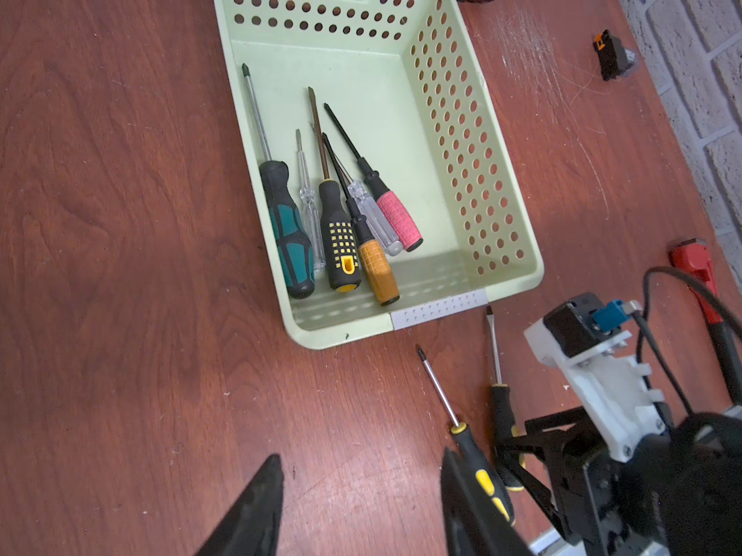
What lateral offset separates the pale green perforated plastic bin at pixel (386, 60) from the gripper's fingertips (mm)?
=> right 21 mm
What's the remaining forward stroke to the amber-handled screwdriver at pixel (382, 282) (mm)?
=> 180 mm
Should you shift left or right to be lined up with the amber-handled screwdriver at pixel (382, 282)?
=> right
What distance along the pointing axis separates the jaws from the black-and-yellow rubber-handled screwdriver at pixel (506, 431) (mm)?
=> 132 mm
What lateral offset do the fingertips have to make up to be aligned with the black-and-yellow rubber-handled screwdriver at pixel (506, 431) (mm)?
=> right 126 mm
Give me the depth of the pale green perforated plastic bin at pixel (386, 60). Answer in mm.
=> 352 mm
